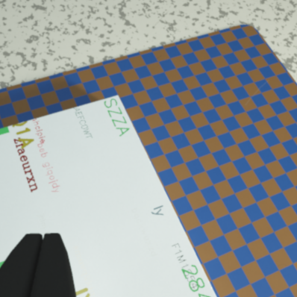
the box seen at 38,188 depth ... 23.7 centimeters.
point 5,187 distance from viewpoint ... 23.3 centimeters.
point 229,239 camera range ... 27.1 centimeters.
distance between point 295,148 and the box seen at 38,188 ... 20.9 centimeters.
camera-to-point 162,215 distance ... 24.5 centimeters.
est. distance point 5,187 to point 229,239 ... 16.0 centimeters.
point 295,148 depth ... 31.7 centimeters.
